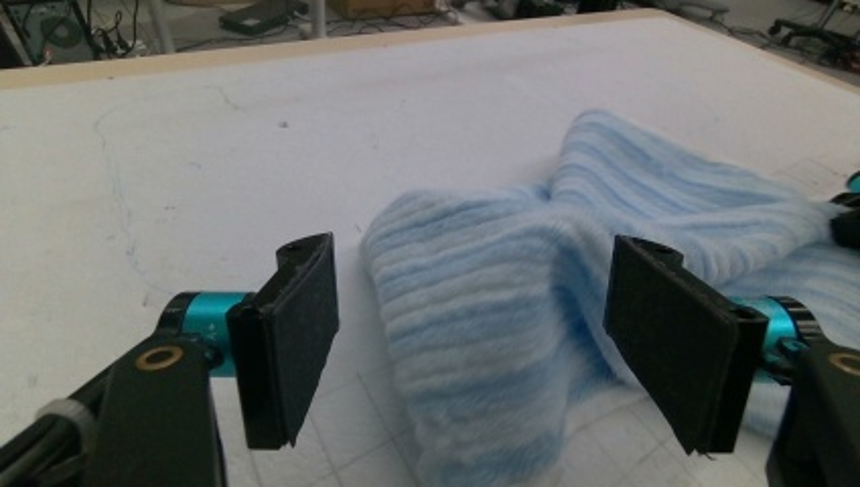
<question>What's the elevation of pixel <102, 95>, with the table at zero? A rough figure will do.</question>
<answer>Measured up from the table, pixel <102, 95> is at 0.00 m.</answer>
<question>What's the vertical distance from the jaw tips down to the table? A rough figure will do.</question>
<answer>The fingertips are 0.06 m off the table.</answer>
